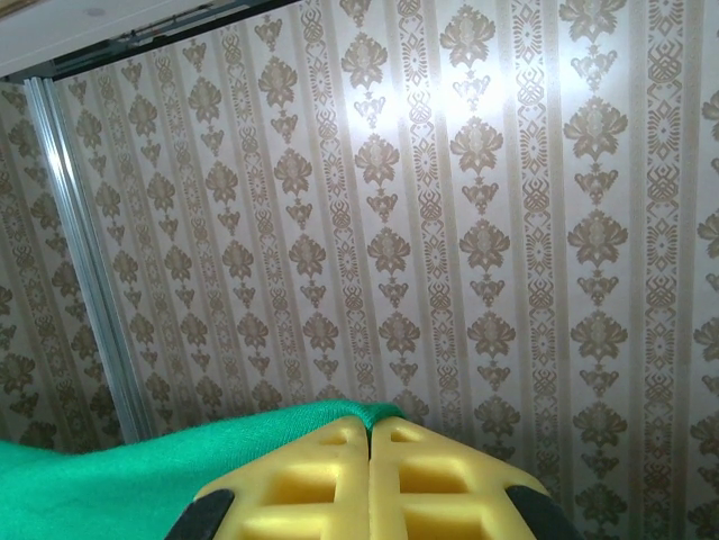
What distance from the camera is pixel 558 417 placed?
64.0 centimetres

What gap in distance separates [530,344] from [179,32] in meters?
0.729

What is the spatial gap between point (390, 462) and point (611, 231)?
1.901ft

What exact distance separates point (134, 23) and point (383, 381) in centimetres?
66.6

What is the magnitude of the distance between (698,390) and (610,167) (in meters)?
0.314

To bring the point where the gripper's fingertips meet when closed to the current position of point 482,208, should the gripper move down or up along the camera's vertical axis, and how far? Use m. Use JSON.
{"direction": "up", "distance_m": 0.119}

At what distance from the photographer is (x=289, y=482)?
0.233 feet

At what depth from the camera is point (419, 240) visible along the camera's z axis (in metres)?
0.646

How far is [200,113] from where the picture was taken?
724mm

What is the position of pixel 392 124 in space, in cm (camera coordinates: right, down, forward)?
(4.2, -20.4, 61.6)

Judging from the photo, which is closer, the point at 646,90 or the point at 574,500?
the point at 646,90

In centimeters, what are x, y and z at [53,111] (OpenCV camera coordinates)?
(-58.9, -30.0, 82.5)

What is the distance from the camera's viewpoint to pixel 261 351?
32.07 inches

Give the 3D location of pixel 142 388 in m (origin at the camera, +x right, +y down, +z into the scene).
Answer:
(-0.491, 0.265, 0.969)

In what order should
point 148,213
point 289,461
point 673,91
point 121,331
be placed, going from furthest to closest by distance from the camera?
point 121,331, point 148,213, point 673,91, point 289,461

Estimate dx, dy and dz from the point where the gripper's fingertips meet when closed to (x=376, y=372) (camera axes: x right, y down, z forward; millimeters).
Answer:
(22, 137, 641)

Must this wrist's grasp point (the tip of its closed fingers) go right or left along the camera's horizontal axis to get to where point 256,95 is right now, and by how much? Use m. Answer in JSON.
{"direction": "left", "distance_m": 0.166}

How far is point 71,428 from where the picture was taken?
863 millimetres

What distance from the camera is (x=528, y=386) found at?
64.4 cm

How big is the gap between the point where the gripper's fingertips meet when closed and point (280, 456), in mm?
26

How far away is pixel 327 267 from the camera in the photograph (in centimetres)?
71.5

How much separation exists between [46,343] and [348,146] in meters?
0.690

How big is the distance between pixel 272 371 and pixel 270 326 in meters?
0.091

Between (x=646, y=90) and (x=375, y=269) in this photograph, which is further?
(x=375, y=269)

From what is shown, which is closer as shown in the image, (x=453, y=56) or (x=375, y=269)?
(x=453, y=56)

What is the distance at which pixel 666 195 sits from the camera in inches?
20.52

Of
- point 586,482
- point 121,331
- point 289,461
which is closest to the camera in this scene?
point 289,461
